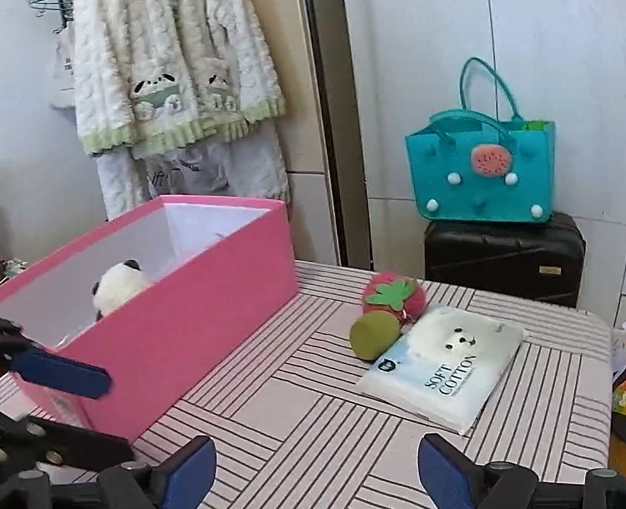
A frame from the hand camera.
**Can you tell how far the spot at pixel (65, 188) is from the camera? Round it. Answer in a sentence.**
The spot at pixel (65, 188) lies at roughly 153 cm from the camera.

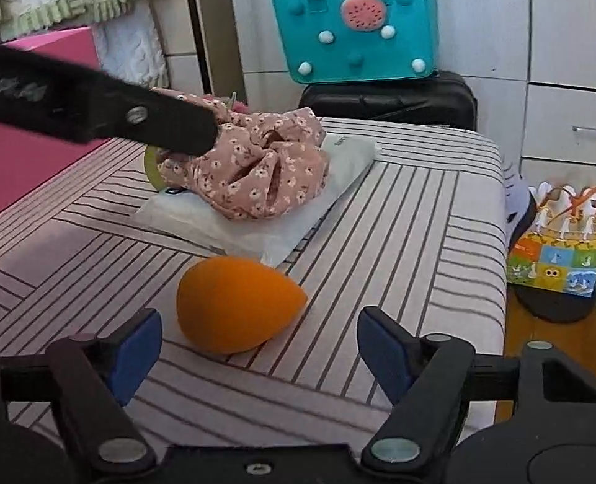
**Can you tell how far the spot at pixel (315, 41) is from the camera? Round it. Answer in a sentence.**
The spot at pixel (315, 41) lies at roughly 85 cm from the camera.

